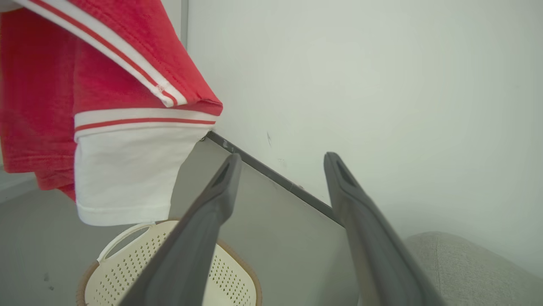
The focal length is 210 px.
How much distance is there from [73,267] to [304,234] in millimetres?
697

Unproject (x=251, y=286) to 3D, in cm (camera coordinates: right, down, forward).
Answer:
(-4.7, 26.8, 47.7)

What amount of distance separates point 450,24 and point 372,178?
43.1 cm

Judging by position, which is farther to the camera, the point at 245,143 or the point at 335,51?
the point at 245,143

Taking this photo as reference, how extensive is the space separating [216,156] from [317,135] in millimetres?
474

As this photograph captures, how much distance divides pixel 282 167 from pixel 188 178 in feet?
1.25

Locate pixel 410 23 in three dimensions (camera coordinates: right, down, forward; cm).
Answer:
(32.3, -34.1, 47.2)

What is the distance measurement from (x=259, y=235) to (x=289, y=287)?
189mm

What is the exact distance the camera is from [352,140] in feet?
2.19

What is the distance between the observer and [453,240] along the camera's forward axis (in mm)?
414

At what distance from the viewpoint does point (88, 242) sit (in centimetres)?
58.3

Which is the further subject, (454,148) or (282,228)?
(282,228)

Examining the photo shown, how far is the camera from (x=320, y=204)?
0.85m

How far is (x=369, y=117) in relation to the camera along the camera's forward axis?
24.06 inches

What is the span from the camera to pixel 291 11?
0.61 meters

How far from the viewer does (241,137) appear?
925 mm

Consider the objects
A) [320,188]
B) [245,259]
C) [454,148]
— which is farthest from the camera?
[320,188]

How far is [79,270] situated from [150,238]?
265 mm

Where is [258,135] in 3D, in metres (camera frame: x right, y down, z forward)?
(-0.057, -0.142, 0.867)

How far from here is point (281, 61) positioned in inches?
27.07

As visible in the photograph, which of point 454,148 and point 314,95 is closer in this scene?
point 454,148

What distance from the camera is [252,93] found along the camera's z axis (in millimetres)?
799

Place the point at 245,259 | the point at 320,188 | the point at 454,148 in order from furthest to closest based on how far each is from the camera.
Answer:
the point at 320,188 → the point at 245,259 → the point at 454,148
